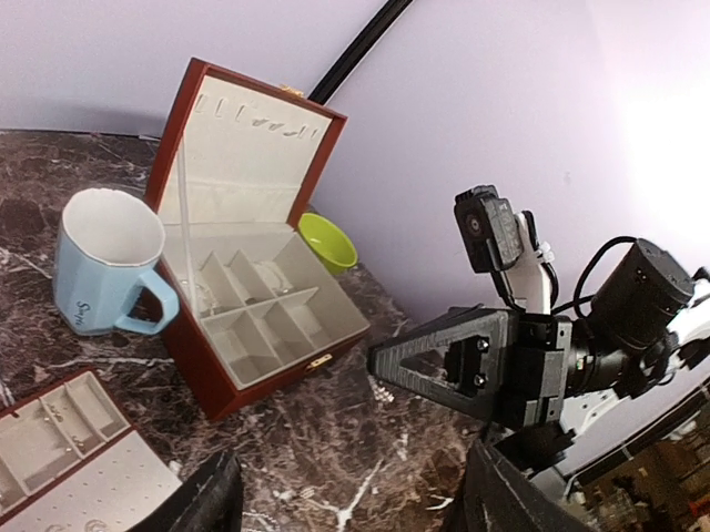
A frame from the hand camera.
Distance, the spot at pixel (203, 63) to the spot at pixel (48, 461) in inches? Just the number. Answer: 13
As seen in the photo, which lies farther from the camera: the spot at pixel (48, 461) or the spot at pixel (528, 44)? Answer: spot at pixel (528, 44)
I'm trying to figure out if the spot at pixel (341, 213) or the spot at pixel (208, 166) is closer to the camera. Which? Answer: spot at pixel (208, 166)
How do the spot at pixel (426, 224) and the spot at pixel (203, 63) compare, which is closer to the camera? Answer: spot at pixel (203, 63)
The spot at pixel (36, 278) is less than 30 inches from camera, true? True or false? Answer: True
